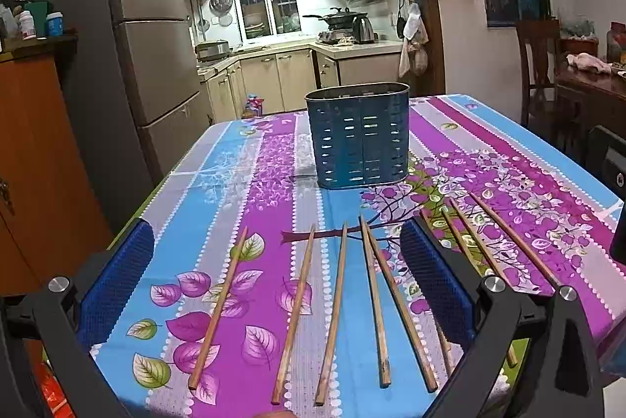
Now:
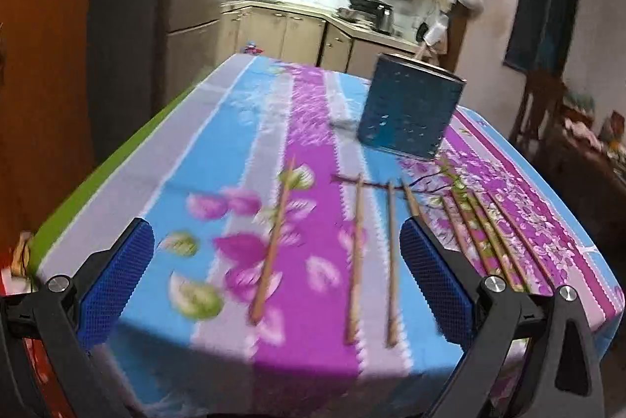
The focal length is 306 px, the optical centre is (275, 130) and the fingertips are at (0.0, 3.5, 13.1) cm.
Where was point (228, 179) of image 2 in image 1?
[186, 264]
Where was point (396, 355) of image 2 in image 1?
[324, 415]
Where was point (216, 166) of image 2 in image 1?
[177, 254]
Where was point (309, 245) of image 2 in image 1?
[250, 314]
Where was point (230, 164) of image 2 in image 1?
[190, 249]
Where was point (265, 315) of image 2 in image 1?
[202, 382]
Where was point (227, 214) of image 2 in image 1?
[181, 298]
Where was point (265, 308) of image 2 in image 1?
[202, 376]
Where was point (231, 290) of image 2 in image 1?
[178, 363]
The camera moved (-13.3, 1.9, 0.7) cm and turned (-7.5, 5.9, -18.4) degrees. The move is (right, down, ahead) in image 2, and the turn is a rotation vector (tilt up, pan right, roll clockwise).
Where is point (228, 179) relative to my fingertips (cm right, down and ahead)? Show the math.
Match in image 1: (186, 264)
Lens distortion: too large to triangulate
Depth ≈ 33.5 cm
Right of the camera = (x − centre x) × depth ÷ focal length = (228 − 275) × 33.5 ÷ 306 = -5.1 cm
Down from the camera = (y − centre y) × depth ÷ focal length = (179 − 130) × 33.5 ÷ 306 = 5.4 cm
Offset = (right, down, depth) − fingertips = (-5.1, 5.4, 33.5) − (0.0, 3.5, 13.1) = (-5.1, 1.9, 20.4) cm
Between the fingers? no
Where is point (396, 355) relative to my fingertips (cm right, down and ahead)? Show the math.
Match in image 1: (324, 415)
Lens distortion: too large to triangulate
Depth ≈ 16.8 cm
Right of the camera ≈ 9.0 cm
Down from the camera ≈ 16.7 cm
Offset = (right, down, depth) − fingertips = (9.0, 16.7, 16.8) − (0.0, 3.5, 13.1) = (9.0, 13.2, 3.7) cm
Between the fingers? no
